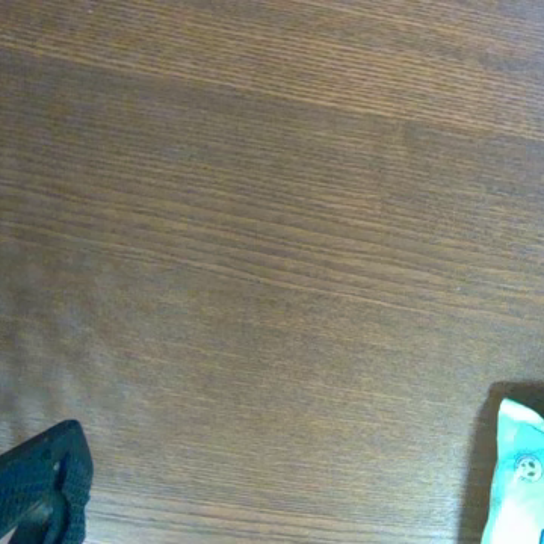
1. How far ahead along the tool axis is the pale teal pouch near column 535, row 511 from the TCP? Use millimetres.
114
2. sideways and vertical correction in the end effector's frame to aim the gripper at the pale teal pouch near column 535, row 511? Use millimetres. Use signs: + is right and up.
[112, -166]
